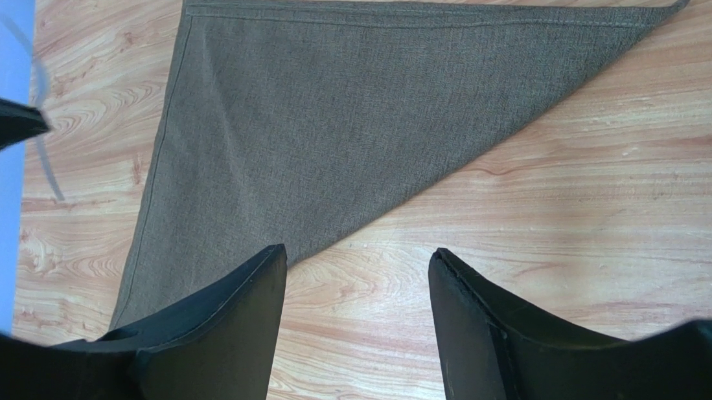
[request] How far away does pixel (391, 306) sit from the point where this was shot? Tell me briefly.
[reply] In camera coordinates, pixel (391, 306) has a depth of 12.5 inches.
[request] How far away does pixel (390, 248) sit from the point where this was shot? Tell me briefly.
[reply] In camera coordinates, pixel (390, 248) has a depth of 12.6 inches.
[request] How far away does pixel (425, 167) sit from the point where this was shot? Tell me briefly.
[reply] In camera coordinates, pixel (425, 167) has a depth of 12.3 inches.
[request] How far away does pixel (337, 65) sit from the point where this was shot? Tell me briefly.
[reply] In camera coordinates, pixel (337, 65) has a depth of 14.3 inches.
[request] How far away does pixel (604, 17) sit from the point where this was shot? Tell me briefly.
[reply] In camera coordinates, pixel (604, 17) has a depth of 10.1 inches.
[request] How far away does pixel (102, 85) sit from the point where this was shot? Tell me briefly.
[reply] In camera coordinates, pixel (102, 85) has a depth of 22.4 inches.
